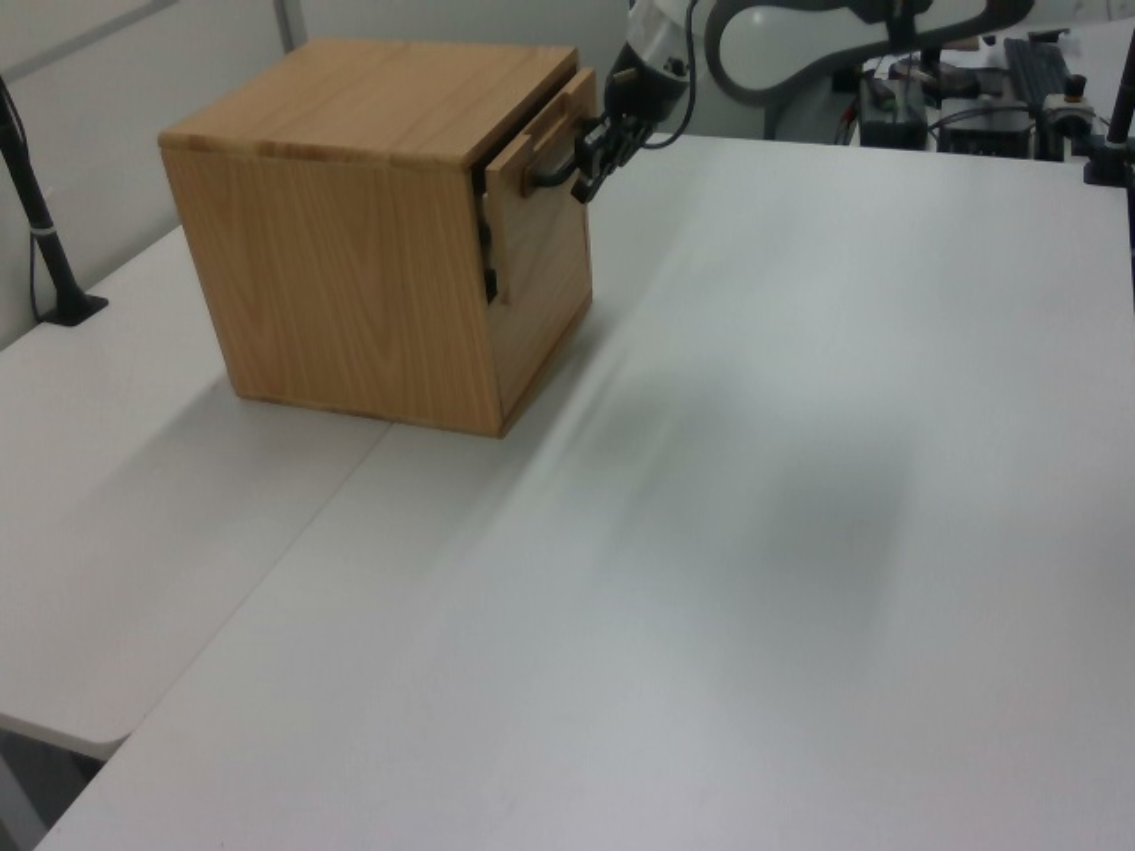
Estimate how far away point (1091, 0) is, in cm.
84.2
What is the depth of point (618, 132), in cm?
109.2
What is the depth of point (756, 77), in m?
0.903
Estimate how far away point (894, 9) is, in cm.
85.3
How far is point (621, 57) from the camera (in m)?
1.058
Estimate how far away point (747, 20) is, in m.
0.886
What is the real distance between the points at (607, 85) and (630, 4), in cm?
8.5
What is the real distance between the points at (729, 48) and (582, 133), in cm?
21.8
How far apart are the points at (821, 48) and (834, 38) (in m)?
0.012
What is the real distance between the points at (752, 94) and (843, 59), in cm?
7.9
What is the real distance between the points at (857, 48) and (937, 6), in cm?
6.6
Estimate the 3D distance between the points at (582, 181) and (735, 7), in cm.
30.0
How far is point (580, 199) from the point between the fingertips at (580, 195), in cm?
1.1
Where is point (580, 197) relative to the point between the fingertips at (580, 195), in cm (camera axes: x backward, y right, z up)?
1.7, 0.0, -0.6
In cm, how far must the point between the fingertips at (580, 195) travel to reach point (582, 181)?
3.0
